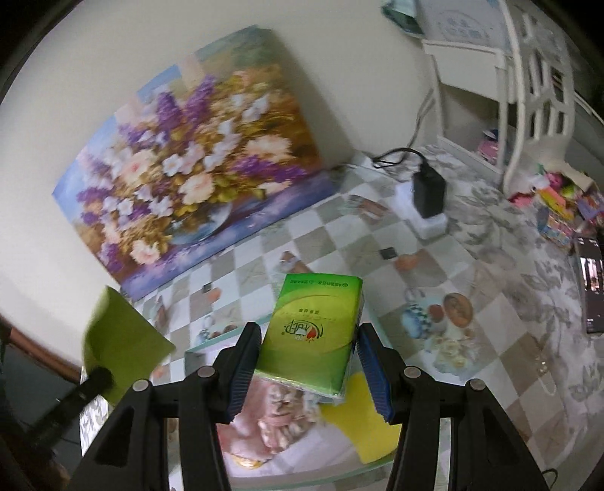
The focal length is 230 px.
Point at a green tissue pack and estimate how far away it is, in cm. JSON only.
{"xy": [307, 345], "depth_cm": 9.9}
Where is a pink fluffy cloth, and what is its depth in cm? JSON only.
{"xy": [273, 418], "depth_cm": 22.6}
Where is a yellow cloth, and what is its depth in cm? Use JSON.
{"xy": [374, 439], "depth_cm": 18.4}
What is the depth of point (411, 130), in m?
0.468
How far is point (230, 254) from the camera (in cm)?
46.9
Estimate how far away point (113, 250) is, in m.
0.421
